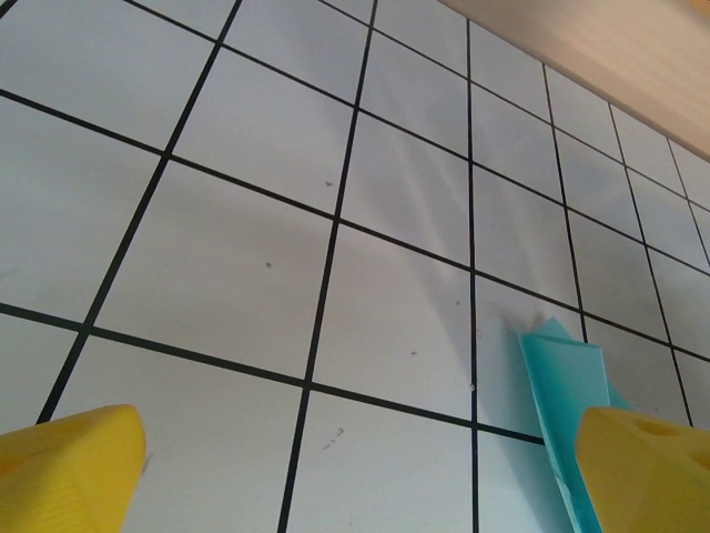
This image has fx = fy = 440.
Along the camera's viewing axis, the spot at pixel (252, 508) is 18.0 centimetres out.
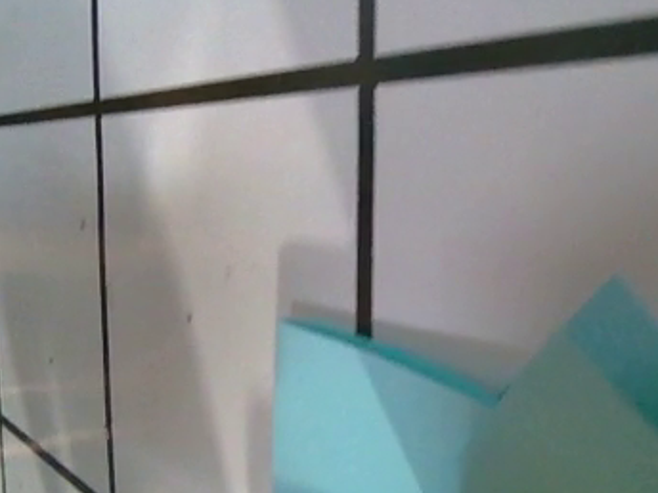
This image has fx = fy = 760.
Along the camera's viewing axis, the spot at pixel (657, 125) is 7.1 centimetres out.
